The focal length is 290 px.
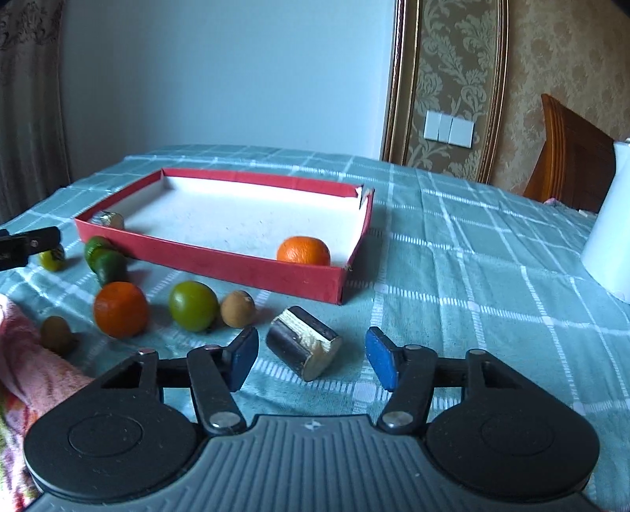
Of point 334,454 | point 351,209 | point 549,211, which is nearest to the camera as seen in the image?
point 334,454

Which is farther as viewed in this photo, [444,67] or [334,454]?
[444,67]

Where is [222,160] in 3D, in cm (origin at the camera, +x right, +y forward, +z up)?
(-18.8, 57.3, 21.5)

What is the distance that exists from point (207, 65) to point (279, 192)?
0.709 meters

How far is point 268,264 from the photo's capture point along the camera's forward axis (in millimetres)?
220

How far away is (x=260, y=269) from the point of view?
22.5cm

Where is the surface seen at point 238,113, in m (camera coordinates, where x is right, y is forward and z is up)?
(-0.237, 0.836, 0.479)

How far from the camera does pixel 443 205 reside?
442mm

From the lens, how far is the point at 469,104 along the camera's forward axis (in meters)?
0.737

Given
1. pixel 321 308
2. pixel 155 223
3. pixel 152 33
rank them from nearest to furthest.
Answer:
1. pixel 321 308
2. pixel 155 223
3. pixel 152 33

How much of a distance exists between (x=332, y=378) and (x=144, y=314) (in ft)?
0.444

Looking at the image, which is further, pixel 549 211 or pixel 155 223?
pixel 549 211

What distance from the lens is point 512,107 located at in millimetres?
768

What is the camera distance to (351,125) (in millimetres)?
861

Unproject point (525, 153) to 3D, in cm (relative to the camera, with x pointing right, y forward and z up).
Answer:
(81.6, 85.4, 42.2)

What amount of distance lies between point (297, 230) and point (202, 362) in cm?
25.5

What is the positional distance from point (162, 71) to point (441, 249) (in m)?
0.995

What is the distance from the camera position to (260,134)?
2.867 ft

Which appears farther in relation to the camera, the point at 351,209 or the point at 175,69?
the point at 175,69

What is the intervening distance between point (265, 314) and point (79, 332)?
0.505 feet

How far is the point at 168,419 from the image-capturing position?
2.03 inches

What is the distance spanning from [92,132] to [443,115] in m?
1.246

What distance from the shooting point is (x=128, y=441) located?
42 millimetres
